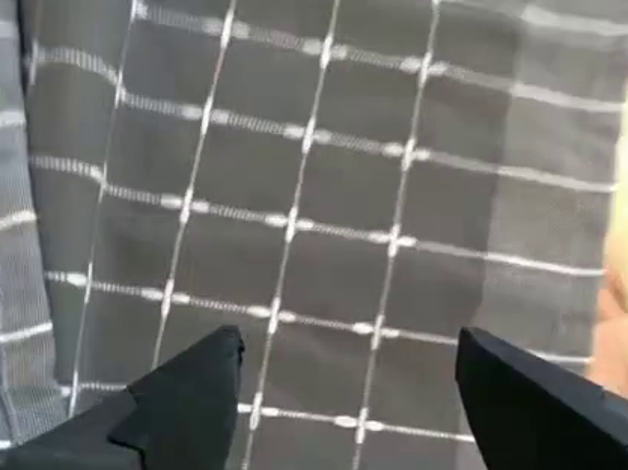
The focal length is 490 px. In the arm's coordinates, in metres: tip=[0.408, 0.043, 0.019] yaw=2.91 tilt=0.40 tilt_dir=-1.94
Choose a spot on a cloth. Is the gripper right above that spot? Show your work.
Cloth: pixel (324, 163)
Where the gripper would land: (343, 335)
Error right in the picture ≈ -0.006 m
Error up in the picture ≈ 0.057 m
Picture right, in the arm's axes = (cos(yaw), sin(yaw)) = (cos(2.91), sin(2.91)) = (-0.973, 0.230)
Picture up, in the arm's axes = (-sin(yaw), cos(yaw)) = (-0.230, -0.973)
Move = error right × picture right + error up × picture up = -0.006 × (-0.973, 0.230) + 0.057 × (-0.230, -0.973) = (-0.007, -0.057) m
Target = tip + move = (0.408, 0.043) + (-0.007, -0.057) = (0.401, -0.014) m
Length of the move = √((-0.007)² + (-0.057)²) = 0.057 m
Lined up (within 0.02 m)? 0.057 ≥ 0.02, so no
